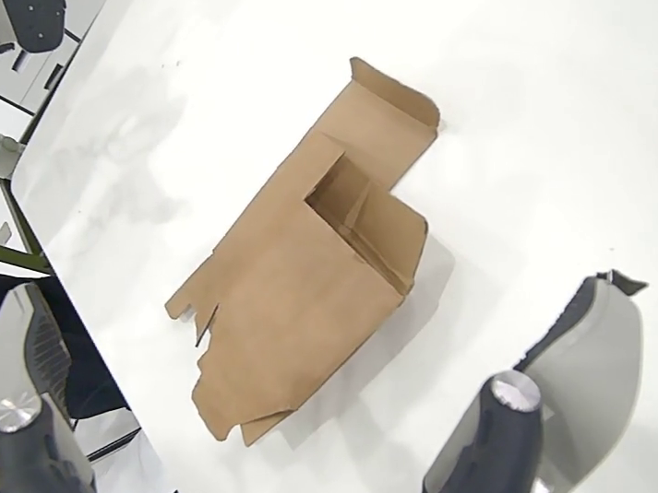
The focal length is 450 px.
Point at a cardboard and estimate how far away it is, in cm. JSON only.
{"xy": [320, 257], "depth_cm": 23.8}
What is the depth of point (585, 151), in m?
0.212
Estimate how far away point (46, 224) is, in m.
0.523
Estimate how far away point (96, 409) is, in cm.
78.5
